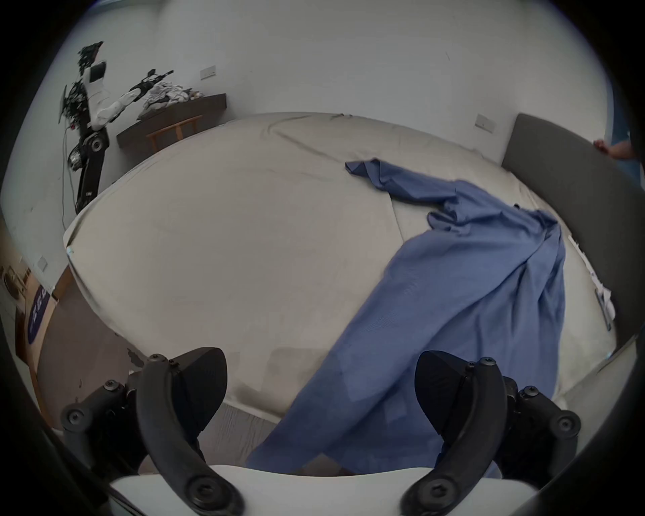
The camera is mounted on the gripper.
1. Depth comparison between pixel (398, 174) and pixel (282, 240): which is farther?
pixel (398, 174)
2. What distance is pixel (331, 253) from the camera at? No need to be exact.
19 cm
3. what is distance between pixel (225, 327) and pixel (282, 240)
No need to be exact.
10 cm
4. For this image, determine the depth of pixel (225, 327). No need to be exact.
13 cm
